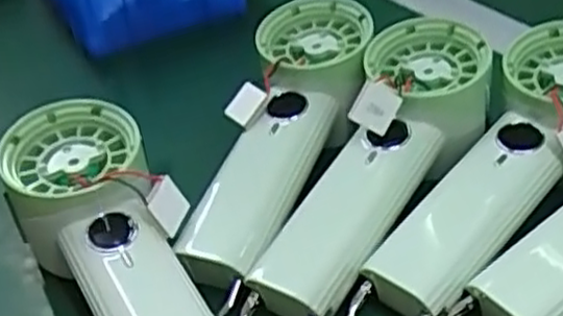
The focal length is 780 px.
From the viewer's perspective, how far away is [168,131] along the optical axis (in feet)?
2.22

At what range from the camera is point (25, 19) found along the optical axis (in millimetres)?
602

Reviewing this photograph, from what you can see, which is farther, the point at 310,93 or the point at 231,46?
the point at 231,46

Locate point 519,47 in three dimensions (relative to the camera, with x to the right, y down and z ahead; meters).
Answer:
(0.119, -0.055, 0.384)

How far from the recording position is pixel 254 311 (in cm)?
34.1

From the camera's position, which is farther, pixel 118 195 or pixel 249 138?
pixel 249 138

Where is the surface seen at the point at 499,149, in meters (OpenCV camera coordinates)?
(0.100, -0.004, 0.354)

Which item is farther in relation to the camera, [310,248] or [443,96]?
[443,96]

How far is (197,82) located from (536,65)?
11.31 inches

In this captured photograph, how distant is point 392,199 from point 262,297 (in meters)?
0.07

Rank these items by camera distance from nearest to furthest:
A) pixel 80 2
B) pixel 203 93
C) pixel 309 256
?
1. pixel 309 256
2. pixel 80 2
3. pixel 203 93

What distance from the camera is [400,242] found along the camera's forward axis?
33.7 centimetres

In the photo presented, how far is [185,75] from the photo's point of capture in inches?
23.25

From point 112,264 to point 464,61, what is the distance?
0.655 feet

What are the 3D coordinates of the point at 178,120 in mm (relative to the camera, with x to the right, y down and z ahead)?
(-86, -32, 660)

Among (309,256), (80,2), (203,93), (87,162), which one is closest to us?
(309,256)

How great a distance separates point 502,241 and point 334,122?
113mm

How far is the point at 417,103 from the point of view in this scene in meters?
0.37

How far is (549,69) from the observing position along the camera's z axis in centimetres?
37.6

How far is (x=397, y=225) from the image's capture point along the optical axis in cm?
34.4

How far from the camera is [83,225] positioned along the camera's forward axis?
345mm

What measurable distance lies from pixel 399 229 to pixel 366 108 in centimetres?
6.0

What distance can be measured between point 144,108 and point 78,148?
282 millimetres
